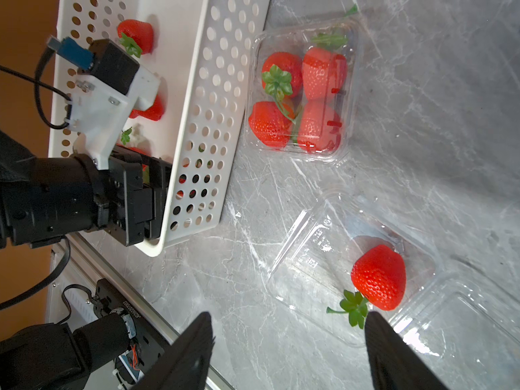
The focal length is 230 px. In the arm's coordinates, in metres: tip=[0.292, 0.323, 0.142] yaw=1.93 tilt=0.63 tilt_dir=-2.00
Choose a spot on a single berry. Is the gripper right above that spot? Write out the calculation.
Single berry: at (379, 276)
Where the gripper would land: (353, 251)
Error right in the image ≈ 0.027 m
Error up in the image ≈ -0.006 m
Image right, in the arm's axes = (cos(yaw), sin(yaw)) = (cos(1.93), sin(1.93)) = (-0.352, 0.936)
Image up, in the arm's axes = (-sin(yaw), cos(yaw)) = (-0.936, -0.352)
Move = error right × image right + error up × image up = 0.027 × (-0.352, 0.936) + (-0.006) × (-0.936, -0.352) = (-0.004, 0.027) m
Target = tip + move = (0.292, 0.323) + (-0.004, 0.027) = (0.288, 0.350) m
Length of the move = √((-0.004)² + 0.027²) = 0.027 m
Lined up (within 0.02 m)? 0.027 ≥ 0.02, so no
